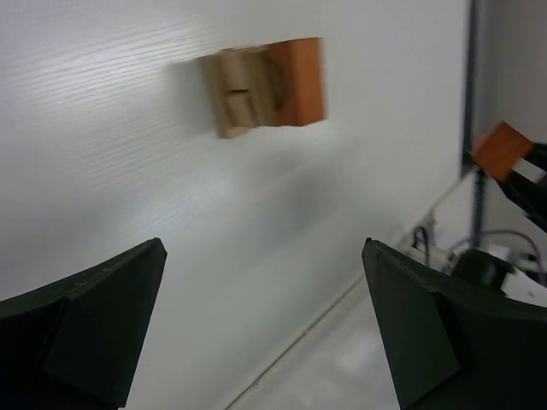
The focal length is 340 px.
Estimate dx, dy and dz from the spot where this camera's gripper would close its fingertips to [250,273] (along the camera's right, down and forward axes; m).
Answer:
(-0.023, 0.061, 0.241)

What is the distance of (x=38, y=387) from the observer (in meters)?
0.07

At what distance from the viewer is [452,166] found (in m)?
0.72

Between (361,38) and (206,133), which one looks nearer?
(206,133)

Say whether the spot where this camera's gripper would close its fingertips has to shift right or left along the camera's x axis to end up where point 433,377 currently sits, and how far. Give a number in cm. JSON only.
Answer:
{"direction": "right", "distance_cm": 4.7}

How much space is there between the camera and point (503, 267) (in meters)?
0.53

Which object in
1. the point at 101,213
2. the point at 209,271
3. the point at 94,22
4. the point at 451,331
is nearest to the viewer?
the point at 451,331

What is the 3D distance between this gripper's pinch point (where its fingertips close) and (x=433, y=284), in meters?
0.08

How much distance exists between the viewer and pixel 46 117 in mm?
227

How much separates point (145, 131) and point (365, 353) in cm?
55.9

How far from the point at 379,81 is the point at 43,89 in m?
0.41

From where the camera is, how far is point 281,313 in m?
0.44

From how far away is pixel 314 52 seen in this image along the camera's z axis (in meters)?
0.24

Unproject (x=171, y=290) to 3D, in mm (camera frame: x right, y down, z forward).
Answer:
(-102, 83, 324)

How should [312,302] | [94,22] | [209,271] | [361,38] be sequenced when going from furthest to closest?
[312,302] → [361,38] → [209,271] → [94,22]

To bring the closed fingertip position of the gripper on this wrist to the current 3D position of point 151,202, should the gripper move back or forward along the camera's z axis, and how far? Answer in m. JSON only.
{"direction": "forward", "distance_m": 0.142}

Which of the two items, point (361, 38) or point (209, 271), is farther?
point (361, 38)

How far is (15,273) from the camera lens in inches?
9.27

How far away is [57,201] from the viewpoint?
0.796ft

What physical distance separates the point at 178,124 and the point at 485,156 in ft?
0.88

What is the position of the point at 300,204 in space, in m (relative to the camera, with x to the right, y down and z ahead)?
(0.030, -0.001, 0.420)

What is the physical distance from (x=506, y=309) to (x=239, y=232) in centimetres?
30.8

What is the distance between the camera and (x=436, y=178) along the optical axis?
0.68 meters

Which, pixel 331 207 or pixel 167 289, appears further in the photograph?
pixel 331 207

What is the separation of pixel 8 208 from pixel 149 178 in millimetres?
99

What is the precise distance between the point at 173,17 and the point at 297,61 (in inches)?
4.59

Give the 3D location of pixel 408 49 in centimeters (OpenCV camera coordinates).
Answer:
(19.9, -23.6, 50.4)
